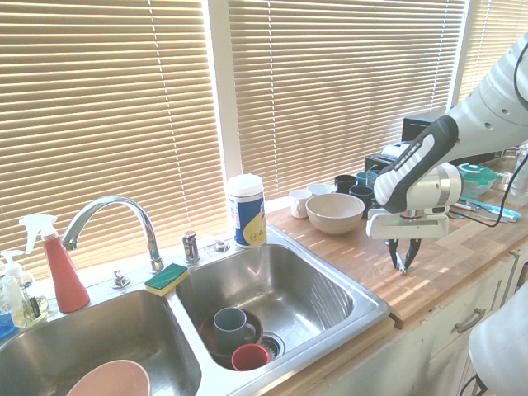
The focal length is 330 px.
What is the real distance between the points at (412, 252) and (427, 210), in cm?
13.8
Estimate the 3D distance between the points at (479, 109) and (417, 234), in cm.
42.1
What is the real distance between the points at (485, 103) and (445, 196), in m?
0.24
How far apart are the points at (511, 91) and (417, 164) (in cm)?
17.6
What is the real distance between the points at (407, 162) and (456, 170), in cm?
14.6
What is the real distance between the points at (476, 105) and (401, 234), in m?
0.42
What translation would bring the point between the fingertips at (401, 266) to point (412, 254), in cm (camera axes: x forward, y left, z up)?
-3.0, -1.8, 3.9
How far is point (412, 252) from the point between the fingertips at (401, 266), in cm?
5.6
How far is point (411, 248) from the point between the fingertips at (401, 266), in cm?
6.4
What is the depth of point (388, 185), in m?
0.66
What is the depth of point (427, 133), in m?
0.56
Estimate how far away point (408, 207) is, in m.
0.67
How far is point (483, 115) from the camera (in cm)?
48.3
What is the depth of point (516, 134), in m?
0.47
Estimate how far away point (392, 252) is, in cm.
86.8
